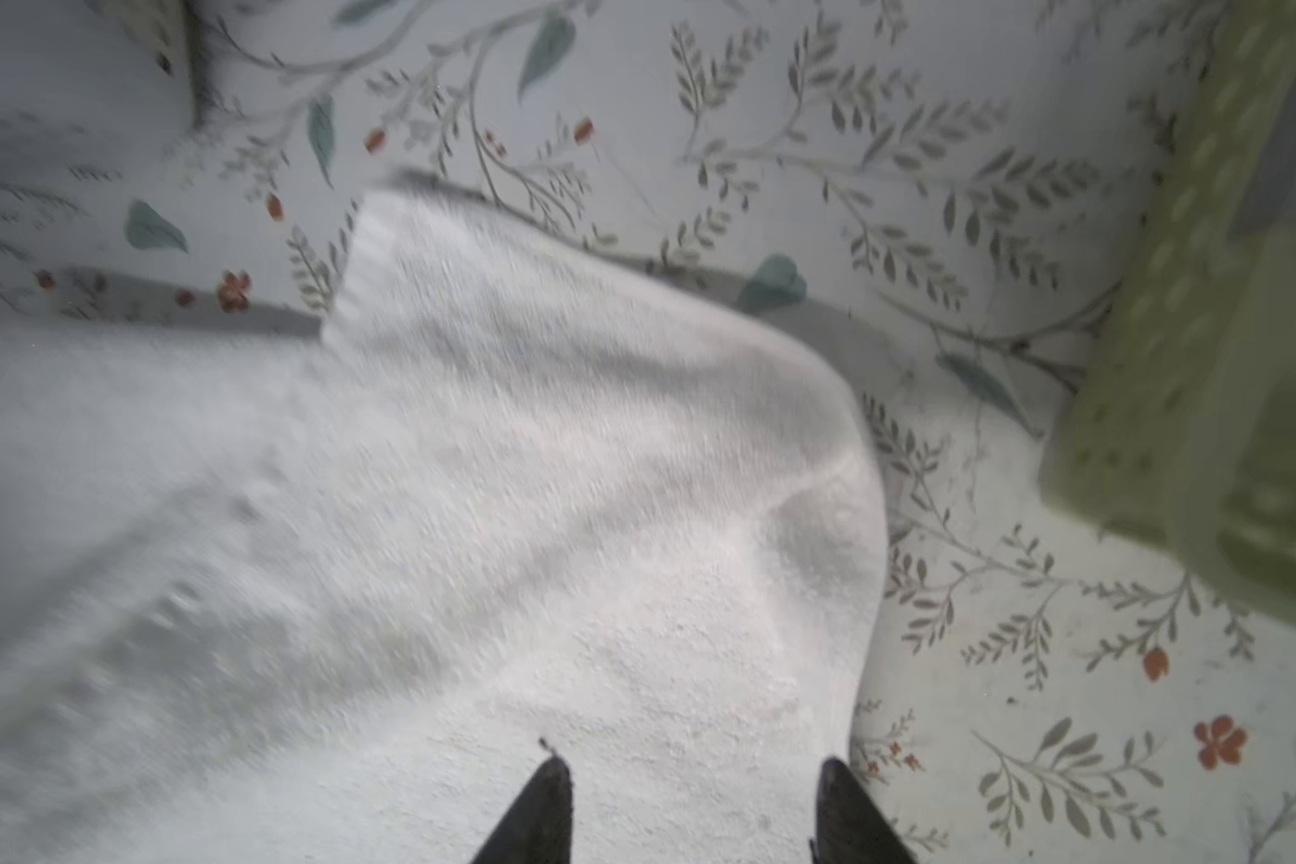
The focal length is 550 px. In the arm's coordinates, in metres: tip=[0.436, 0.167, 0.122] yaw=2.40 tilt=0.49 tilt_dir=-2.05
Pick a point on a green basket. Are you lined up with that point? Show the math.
Green basket: at (1293, 307)
Where the gripper would land: (730, 624)
Offset right in the picture ~ 0.113 m
Offset up in the picture ~ 0.079 m
Picture right, in the arm's axes = (cos(yaw), sin(yaw)) = (cos(2.40), sin(2.40)) = (-0.737, 0.675)
Picture up, in the arm's axes = (-sin(yaw), cos(yaw)) = (-0.675, -0.737)
Move = offset right * picture right + offset up * picture up = 0.113 * (-0.737, 0.675) + 0.079 * (-0.675, -0.737) = (-0.137, 0.018) m
Goal = tip + move = (0.436, 0.167) + (-0.137, 0.018) = (0.299, 0.185) m
Distance to move = sqrt((-0.137)**2 + 0.018**2) = 0.138 m
Lined up (within 0.02 m)? 0.138 >= 0.02, so no
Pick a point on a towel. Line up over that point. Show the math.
Towel: at (447, 540)
Where the gripper would land: (730, 624)
Offset right in the picture ~ -0.108 m
Offset up in the picture ~ 0.029 m
Picture right, in the arm's axes = (cos(yaw), sin(yaw)) = (cos(2.40), sin(2.40)) = (-0.737, 0.675)
Picture up, in the arm's axes = (-sin(yaw), cos(yaw)) = (-0.675, -0.737)
Move = offset right * picture right + offset up * picture up = -0.108 * (-0.737, 0.675) + 0.029 * (-0.675, -0.737) = (0.060, -0.094) m
Goal = tip + move = (0.436, 0.167) + (0.060, -0.094) = (0.496, 0.073) m
Distance to move = sqrt(0.060**2 + (-0.094)**2) = 0.112 m
Lined up before the move (within 0.02 m)? 0.112 >= 0.02, so no
